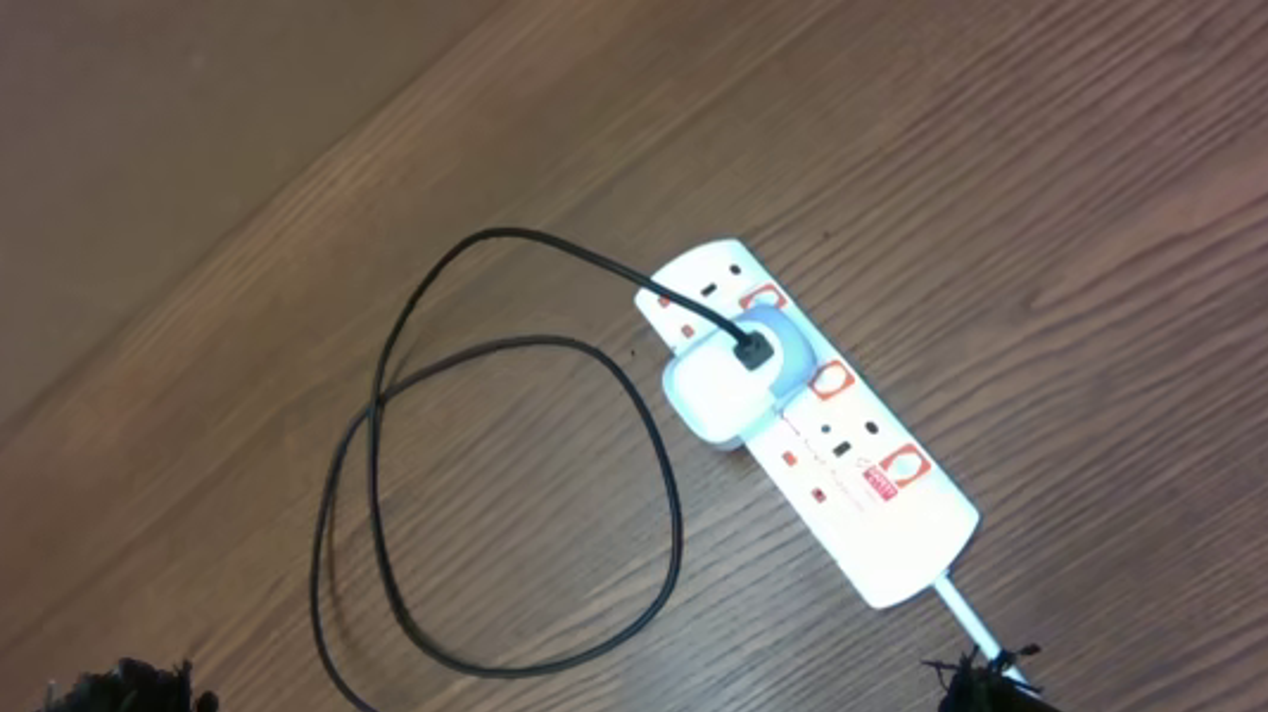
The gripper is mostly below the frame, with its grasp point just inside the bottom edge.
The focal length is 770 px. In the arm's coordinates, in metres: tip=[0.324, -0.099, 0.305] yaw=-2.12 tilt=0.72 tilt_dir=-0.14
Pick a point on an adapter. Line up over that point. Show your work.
Adapter: pixel (718, 388)
Spot straight below the gripper: (775, 626)
Gap right in the image ≈ -0.016 m
Gap up in the image ≈ 0.111 m
Image right, in the arm's axes = (cos(yaw), sin(yaw)) = (cos(-2.12), sin(-2.12)) = (-0.522, -0.853)
Image up, in the arm's axes = (-sin(yaw), cos(yaw)) = (0.853, -0.522)
Move = gap right · image right + gap up · image up = -0.016 · (-0.522, -0.853) + 0.111 · (0.853, -0.522) = (0.103, -0.044) m
New position = tip + move = (0.324, -0.099) + (0.103, -0.044) = (0.427, -0.143) m
Length of the move = √(0.103² + (-0.044)²) = 0.112 m
Already lined up (within 0.02 m)? 0.112 ≥ 0.02, so no
